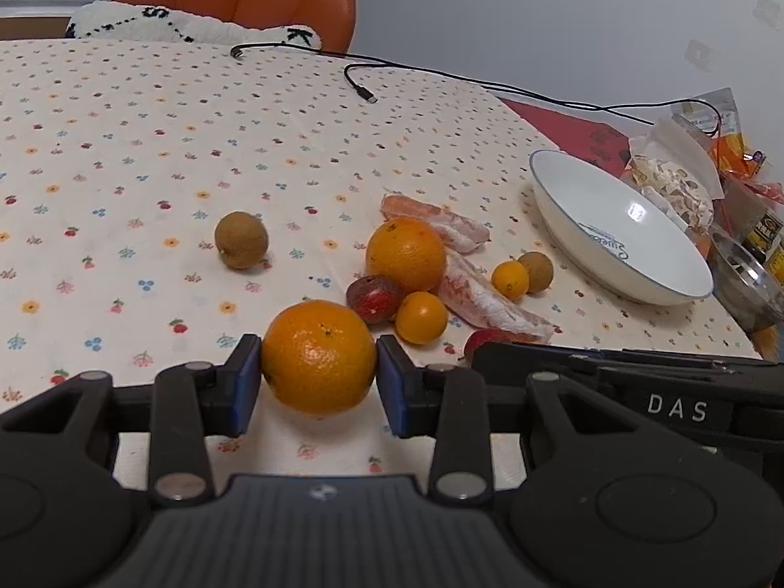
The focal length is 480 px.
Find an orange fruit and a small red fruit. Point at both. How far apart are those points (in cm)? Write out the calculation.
Orange fruit: at (317, 347), depth ≈ 14.0 cm
Small red fruit: at (374, 297), depth ≈ 21.7 cm
Offset in the image plane ≈ 2.5 cm
Depth offset = 21.7 - 14.0 = 7.7 cm
Distance = √(offset in the image plane² + depth offset²) = √(2.5² + 7.7²) = 8.1 cm
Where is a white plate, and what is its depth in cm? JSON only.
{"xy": [603, 225], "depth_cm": 40.6}
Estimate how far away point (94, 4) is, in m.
0.740
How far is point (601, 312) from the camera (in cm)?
29.8
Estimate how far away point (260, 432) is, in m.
0.167
